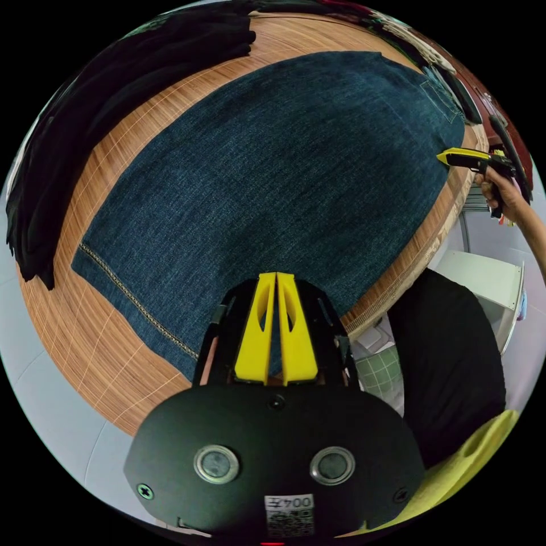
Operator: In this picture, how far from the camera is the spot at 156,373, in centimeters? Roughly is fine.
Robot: 22 cm
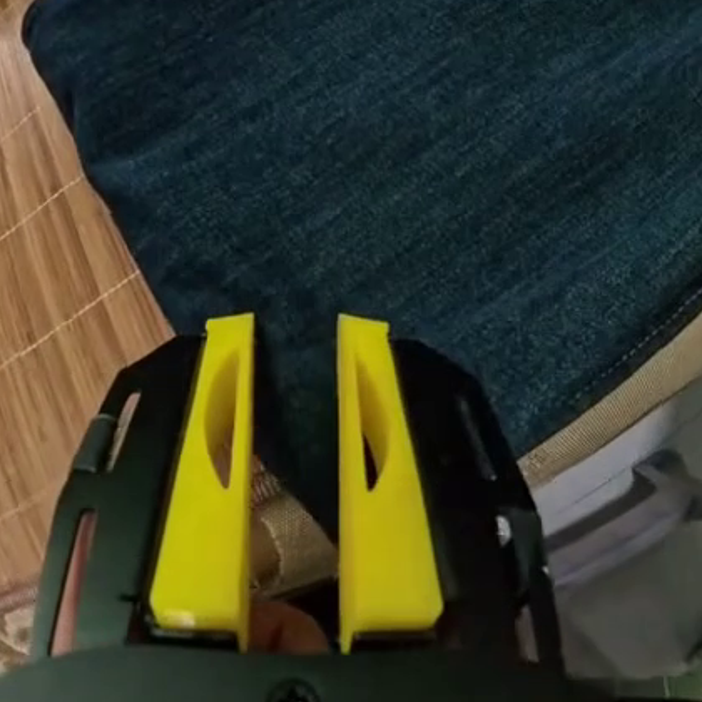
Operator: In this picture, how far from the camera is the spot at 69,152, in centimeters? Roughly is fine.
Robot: 24 cm
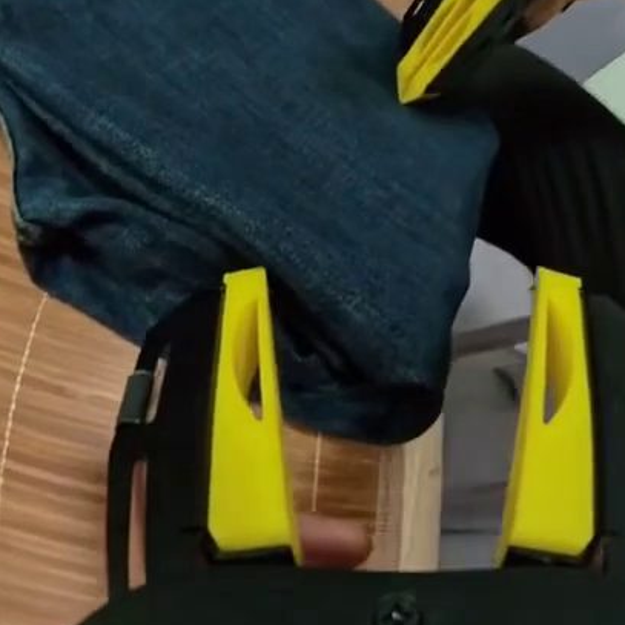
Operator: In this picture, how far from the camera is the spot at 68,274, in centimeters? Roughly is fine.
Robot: 20 cm
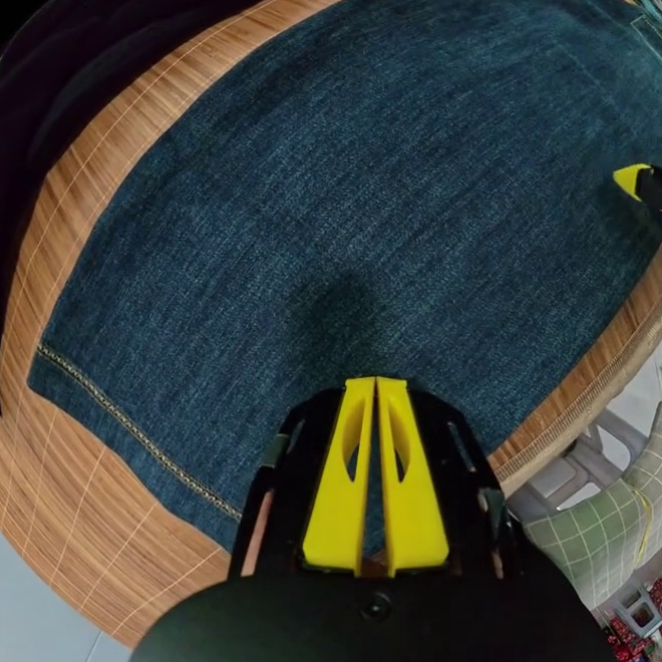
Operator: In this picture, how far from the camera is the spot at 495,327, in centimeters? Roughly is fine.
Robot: 18 cm
